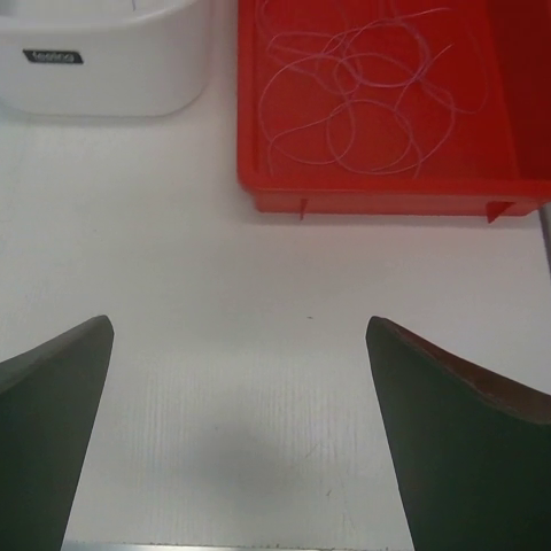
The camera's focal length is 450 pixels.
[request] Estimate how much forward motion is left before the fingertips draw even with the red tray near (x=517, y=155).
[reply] 28.7cm forward.
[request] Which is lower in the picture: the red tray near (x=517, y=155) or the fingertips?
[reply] In the picture, the fingertips appear lower than the red tray near (x=517, y=155).
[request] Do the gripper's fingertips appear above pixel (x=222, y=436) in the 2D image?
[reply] Yes.
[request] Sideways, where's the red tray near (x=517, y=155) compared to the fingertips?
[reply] Just about 27.1cm to the right.
